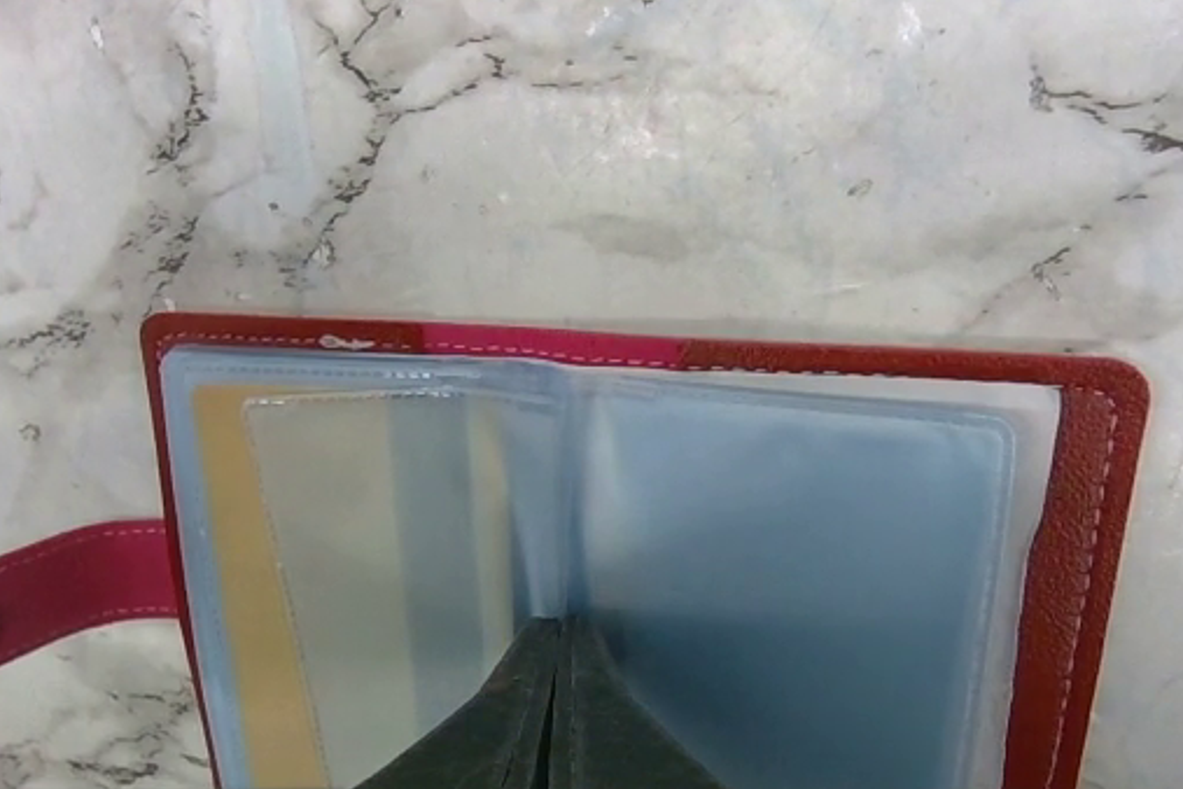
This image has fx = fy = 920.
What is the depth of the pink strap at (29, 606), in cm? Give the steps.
Actual size ≈ 1.8 cm
Endpoints: (12, 551), (42, 645)
Size in pixels = sqrt((42 - 12)^2 + (645 - 551)^2) = 99 px
Depth = focal length * actual size / size in pixels = 920 * 1.8 / 99 = 16.7 cm
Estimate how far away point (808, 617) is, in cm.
13.2
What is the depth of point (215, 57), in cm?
14.5
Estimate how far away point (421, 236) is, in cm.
14.2
